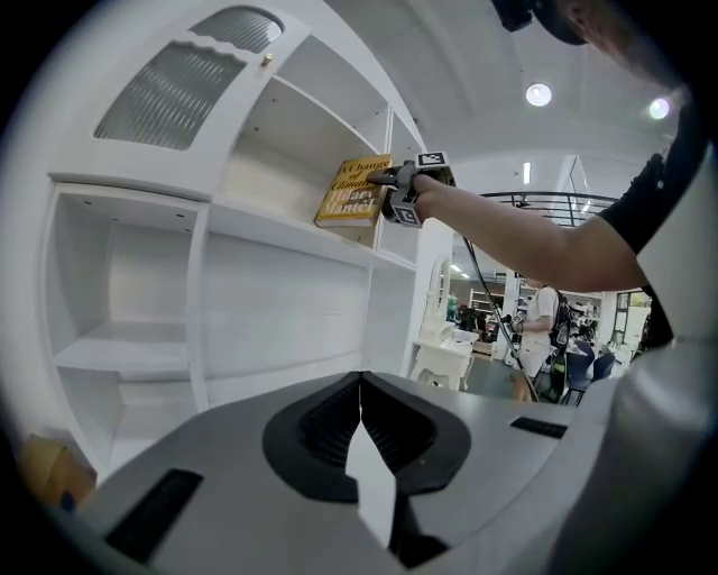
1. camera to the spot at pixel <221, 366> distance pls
Somewhere near 402 millimetres.
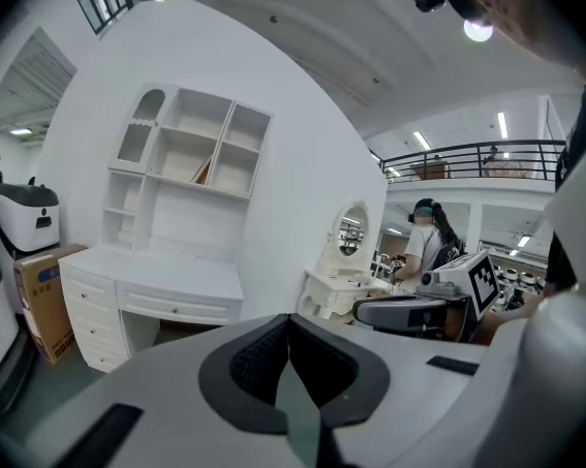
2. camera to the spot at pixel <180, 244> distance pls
Somewhere near 1041 millimetres.
